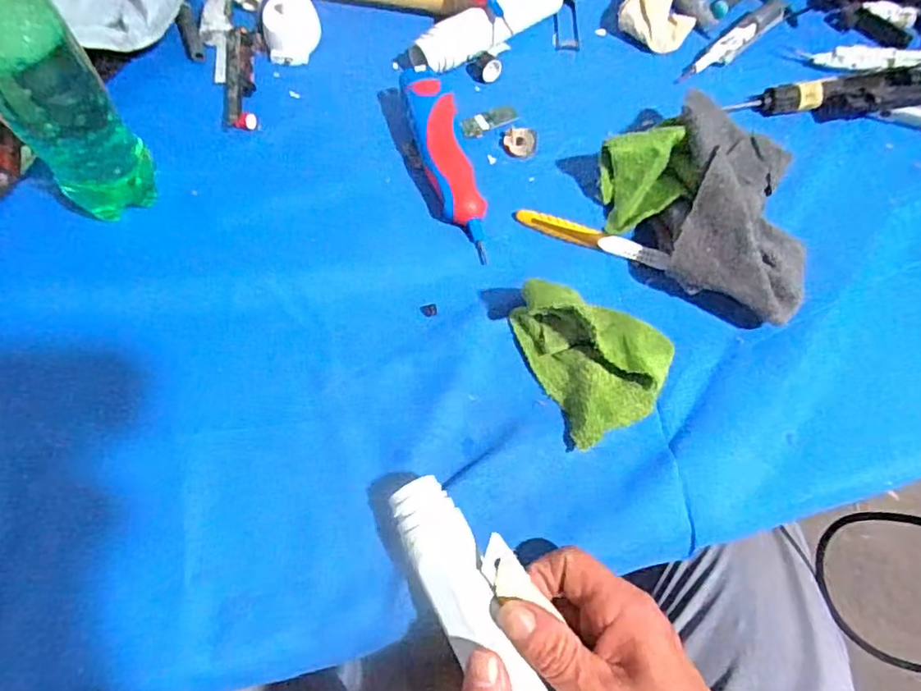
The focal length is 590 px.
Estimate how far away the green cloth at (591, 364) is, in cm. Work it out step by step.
Edges: (533, 279), (613, 431)
Actual span ≈ 10.4 cm
Span in pixels = sqrt((613 - 533)^2 + (431 - 279)^2) = 172 px
Distance = focal length * actual span / span in pixels = 590 * 10.4 / 172 = 35.7 cm
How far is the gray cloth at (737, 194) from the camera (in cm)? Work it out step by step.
Edges: (705, 94), (689, 288)
Actual span ≈ 13.1 cm
Span in pixels = sqrt((705 - 689)^2 + (288 - 94)^2) = 195 px
Distance = focal length * actual span / span in pixels = 590 * 13.1 / 195 = 39.6 cm
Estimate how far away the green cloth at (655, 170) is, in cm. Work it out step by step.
Edges: (600, 196), (697, 167)
Actual span ≈ 7.0 cm
Span in pixels = sqrt((697 - 600)^2 + (196 - 167)^2) = 101 px
Distance = focal length * actual span / span in pixels = 590 * 7.0 / 101 = 40.9 cm
